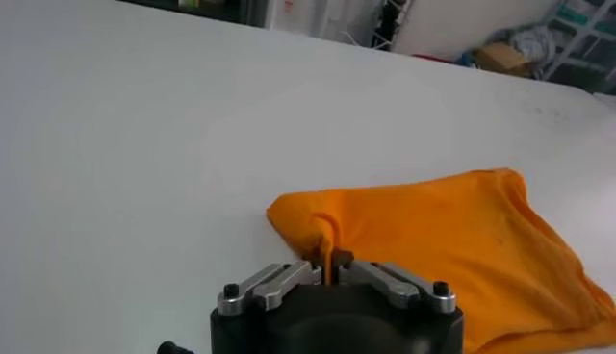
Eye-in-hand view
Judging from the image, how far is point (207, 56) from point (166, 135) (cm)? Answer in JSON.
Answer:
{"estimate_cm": 17.2}
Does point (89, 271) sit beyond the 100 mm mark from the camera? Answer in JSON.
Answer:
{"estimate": true}
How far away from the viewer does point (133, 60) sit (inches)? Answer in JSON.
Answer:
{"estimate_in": 14.0}
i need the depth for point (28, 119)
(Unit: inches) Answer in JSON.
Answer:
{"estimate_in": 10.0}
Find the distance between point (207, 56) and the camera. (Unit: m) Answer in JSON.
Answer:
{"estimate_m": 0.409}
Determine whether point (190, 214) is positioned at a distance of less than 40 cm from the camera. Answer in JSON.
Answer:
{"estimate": true}
